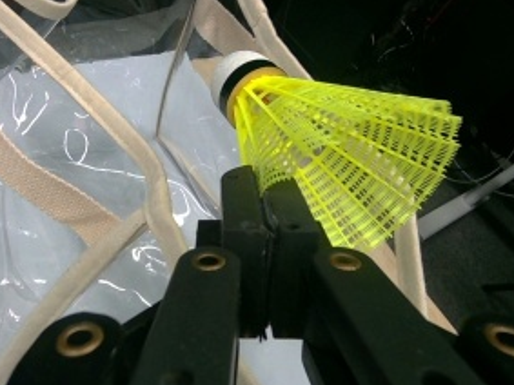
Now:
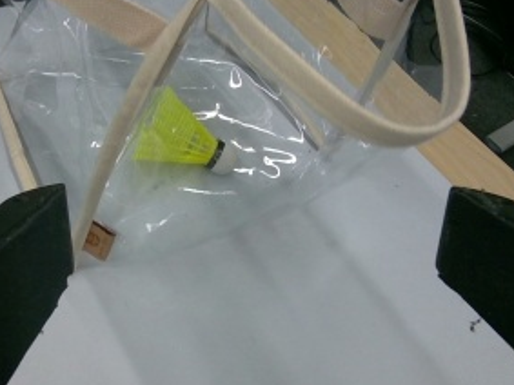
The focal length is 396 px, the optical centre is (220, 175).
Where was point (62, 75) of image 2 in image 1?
out of view
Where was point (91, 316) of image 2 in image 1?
out of view
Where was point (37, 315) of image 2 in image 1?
on the gripper
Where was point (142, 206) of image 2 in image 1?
hidden
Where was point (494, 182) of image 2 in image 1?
hidden
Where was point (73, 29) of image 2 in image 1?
[5, 126]
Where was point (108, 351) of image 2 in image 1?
out of view
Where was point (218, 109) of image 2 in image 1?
hidden
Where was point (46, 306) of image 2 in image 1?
on the gripper
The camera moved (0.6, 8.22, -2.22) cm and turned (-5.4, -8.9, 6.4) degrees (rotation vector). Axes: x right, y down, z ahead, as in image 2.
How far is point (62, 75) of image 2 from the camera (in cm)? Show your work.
Match in image 1: out of view, so can't triangulate
Depth by eye ≈ 36.2 cm
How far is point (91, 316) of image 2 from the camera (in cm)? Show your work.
Match in image 1: out of view, so can't triangulate
Depth by eye ≈ 26.6 cm
